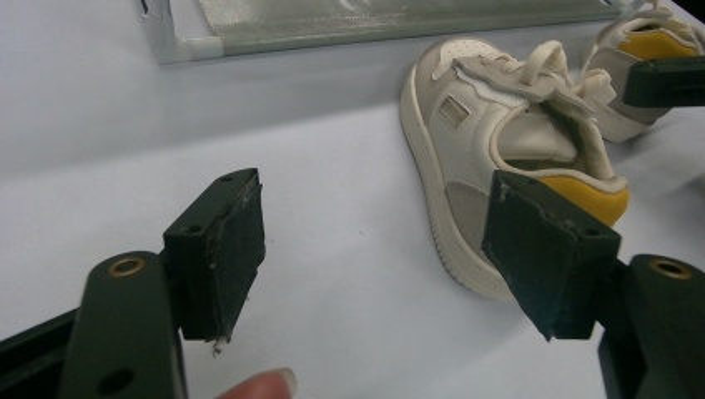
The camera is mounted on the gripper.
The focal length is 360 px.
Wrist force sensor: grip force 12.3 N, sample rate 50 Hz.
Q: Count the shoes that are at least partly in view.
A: There are two shoes in view.
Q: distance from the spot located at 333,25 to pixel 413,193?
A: Roughly 14.0 cm in a straight line.
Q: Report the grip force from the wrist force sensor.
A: 12.3 N
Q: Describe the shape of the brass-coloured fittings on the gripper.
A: The brass-coloured fittings are round, like small rings.
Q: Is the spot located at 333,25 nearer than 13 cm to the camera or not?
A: nope
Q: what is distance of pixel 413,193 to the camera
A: 19.3 cm or so.
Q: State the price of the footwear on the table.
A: Can't tell from the photo.
